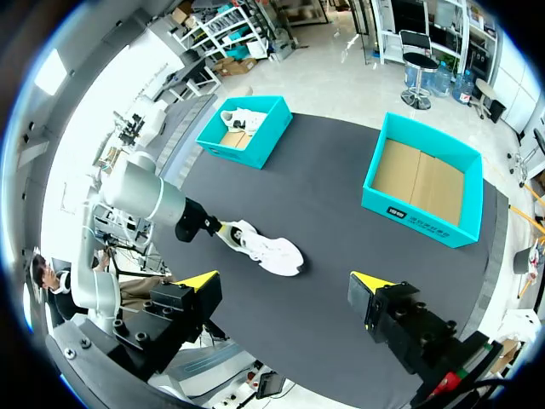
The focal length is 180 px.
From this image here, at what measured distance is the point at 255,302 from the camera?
56.2 centimetres

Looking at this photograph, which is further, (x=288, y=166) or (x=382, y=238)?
(x=288, y=166)

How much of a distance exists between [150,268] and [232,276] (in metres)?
1.84

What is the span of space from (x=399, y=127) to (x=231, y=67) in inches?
142.82

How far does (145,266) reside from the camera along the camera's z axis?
5.146 ft

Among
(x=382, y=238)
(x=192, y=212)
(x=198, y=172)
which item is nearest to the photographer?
(x=192, y=212)

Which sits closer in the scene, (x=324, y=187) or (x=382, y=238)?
(x=382, y=238)

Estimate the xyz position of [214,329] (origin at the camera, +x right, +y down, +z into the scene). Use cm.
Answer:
(-45.8, 76.2, 88.8)

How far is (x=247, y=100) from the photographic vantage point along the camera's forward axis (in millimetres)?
746

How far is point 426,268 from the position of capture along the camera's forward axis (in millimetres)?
400

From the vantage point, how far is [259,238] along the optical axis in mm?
538

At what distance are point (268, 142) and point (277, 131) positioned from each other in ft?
0.22

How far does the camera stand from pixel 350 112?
5.235 feet

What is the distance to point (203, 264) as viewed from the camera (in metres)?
0.69

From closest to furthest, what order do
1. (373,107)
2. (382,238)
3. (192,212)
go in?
(192,212) → (382,238) → (373,107)

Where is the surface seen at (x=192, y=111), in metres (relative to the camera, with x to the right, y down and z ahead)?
(-0.811, -0.858, 1.234)

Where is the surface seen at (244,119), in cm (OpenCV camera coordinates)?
(-19.2, -41.9, 74.5)

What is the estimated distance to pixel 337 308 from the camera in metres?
0.47

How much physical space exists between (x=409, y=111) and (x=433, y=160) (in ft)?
4.80

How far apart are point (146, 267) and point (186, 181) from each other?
156.7cm

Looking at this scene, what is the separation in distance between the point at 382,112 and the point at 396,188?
4.908 feet

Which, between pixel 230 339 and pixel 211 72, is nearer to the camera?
pixel 230 339

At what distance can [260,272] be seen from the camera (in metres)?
0.59
